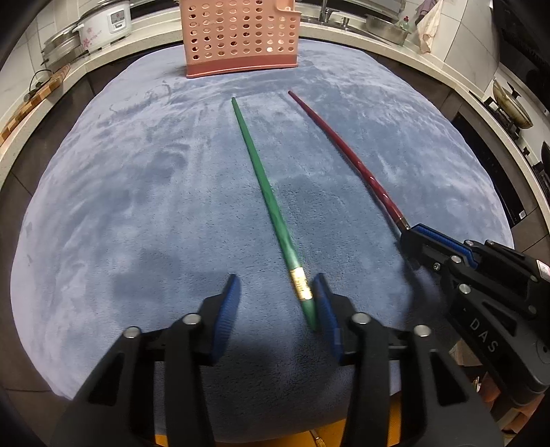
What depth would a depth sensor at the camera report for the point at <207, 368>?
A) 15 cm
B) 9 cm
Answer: B)
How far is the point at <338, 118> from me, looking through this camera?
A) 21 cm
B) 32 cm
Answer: A)
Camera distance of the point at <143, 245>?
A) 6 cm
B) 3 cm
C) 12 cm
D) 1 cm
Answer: C)
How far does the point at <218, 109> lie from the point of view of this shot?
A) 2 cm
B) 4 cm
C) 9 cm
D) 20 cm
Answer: D)
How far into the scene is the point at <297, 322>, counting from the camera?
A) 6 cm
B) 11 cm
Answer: B)
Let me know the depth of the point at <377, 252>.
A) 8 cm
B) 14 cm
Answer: B)
